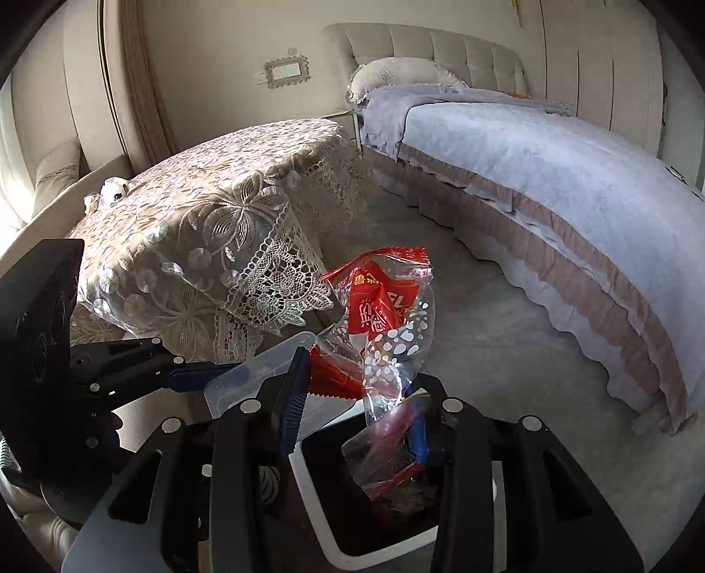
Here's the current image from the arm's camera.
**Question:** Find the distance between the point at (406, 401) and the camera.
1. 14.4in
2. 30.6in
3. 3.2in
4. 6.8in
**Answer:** 3. 3.2in

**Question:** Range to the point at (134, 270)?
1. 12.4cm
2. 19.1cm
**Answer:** 2. 19.1cm

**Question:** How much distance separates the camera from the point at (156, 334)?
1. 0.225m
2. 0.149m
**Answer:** 1. 0.225m

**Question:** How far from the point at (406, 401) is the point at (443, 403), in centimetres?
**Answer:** 1.2cm.

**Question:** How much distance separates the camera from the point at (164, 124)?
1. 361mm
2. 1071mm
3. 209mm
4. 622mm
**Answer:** 2. 1071mm

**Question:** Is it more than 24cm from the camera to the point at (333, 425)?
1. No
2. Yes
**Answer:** 2. Yes

